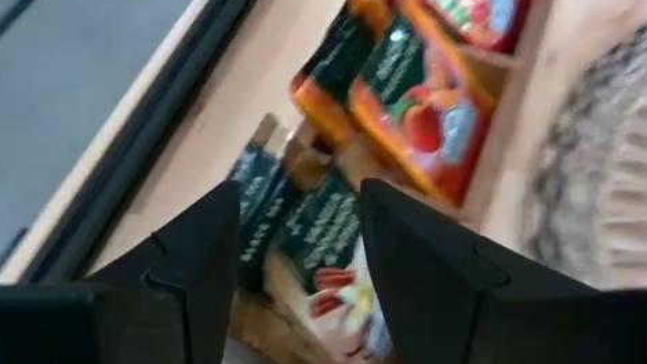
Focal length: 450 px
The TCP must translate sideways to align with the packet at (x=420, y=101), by 5.4 cm to the right.
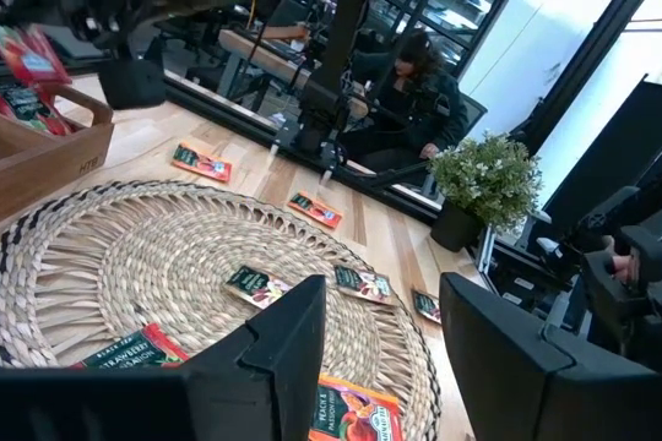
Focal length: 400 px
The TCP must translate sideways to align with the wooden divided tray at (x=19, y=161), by 24.9 cm to the left.
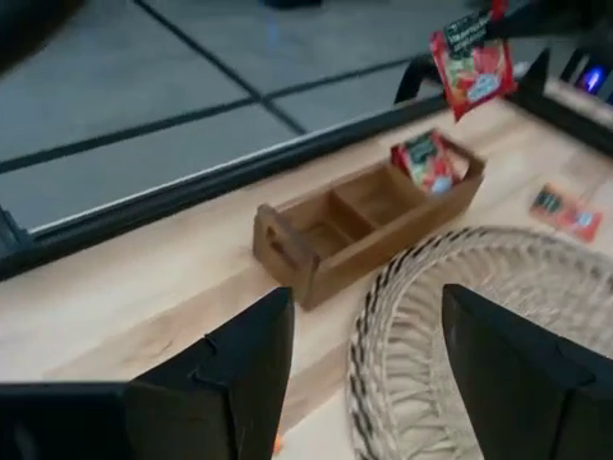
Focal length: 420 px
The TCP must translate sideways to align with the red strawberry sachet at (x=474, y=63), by 10.5 cm to the right.
